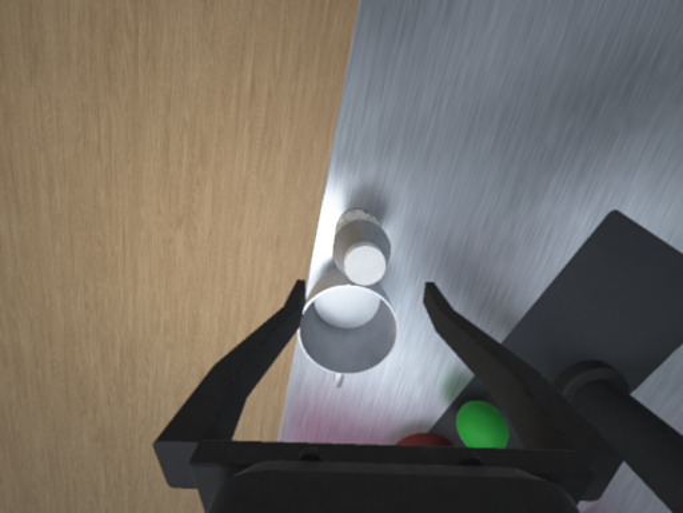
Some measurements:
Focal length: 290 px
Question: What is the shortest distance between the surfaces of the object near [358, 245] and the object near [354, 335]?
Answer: 1.0cm

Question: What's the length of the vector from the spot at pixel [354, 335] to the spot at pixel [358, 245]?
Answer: 17.7cm

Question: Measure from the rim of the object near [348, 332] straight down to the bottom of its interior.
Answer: 7.8cm

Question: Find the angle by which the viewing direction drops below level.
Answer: 74°

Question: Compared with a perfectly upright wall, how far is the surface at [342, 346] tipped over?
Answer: 5°

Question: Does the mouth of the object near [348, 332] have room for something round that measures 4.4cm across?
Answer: yep

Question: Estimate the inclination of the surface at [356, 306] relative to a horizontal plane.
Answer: 0°

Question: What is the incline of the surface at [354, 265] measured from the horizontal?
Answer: 1°

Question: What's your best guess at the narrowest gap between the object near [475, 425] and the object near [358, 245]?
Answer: 25.1cm

